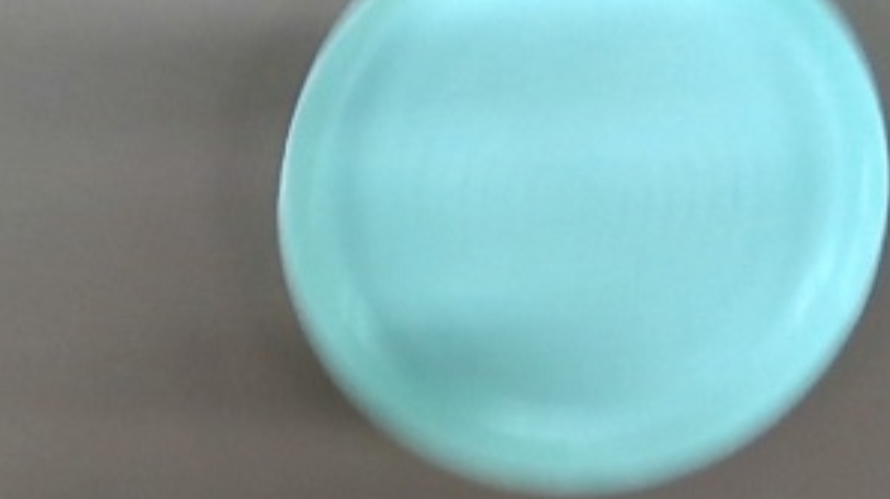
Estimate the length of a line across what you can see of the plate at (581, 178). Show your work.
Real span: about 18.8 cm
Edge pixels: (281, 192), (888, 192)
Span in pixels = 888 - 281 = 607 px
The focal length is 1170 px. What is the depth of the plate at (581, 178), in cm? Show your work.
Depth = focal length * real span / span in pixels = 1170 * 18.8 / 607 = 36.2 cm
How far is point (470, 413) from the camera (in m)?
0.40
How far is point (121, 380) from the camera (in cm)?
39.6
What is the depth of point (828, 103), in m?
0.35
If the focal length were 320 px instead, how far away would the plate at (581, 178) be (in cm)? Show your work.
Depth = focal length * real span / span in pixels = 320 * 18.8 / 607 = 9.9 cm
